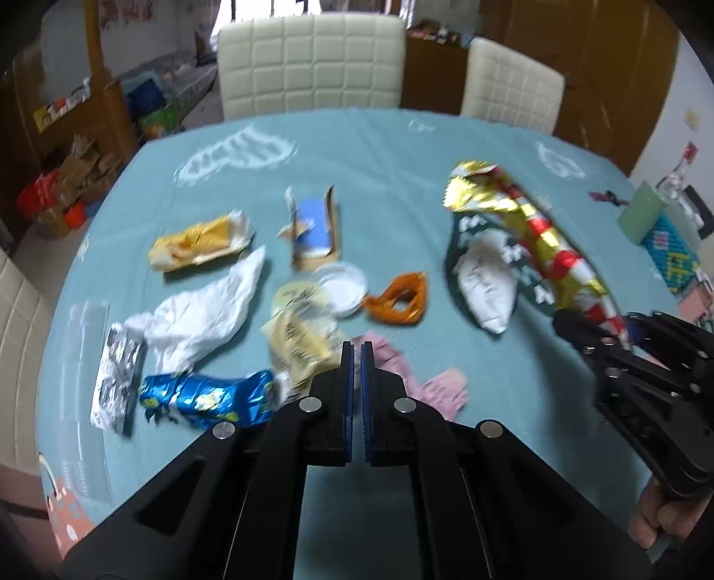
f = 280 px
Along the camera's viewing axis, point column 440, row 100 is 57.8 cm out.
Along the camera's viewing axis, the pale yellow wrapper seen at column 299, row 344 is 14.4 cm out.
Along the camera's viewing axis, the crumpled pink paper seen at column 429, row 384 is 15.3 cm out.
Along the camera's viewing axis, point column 207, row 109 is 239.7 cm out.
Along the camera's viewing axis, point column 416, row 264 is 21.7 cm out.
Along the camera's viewing axis, point column 429, row 317 is 19.0 cm out.
As far as I can tell, point column 281, row 99 is 46.9 cm from the camera.
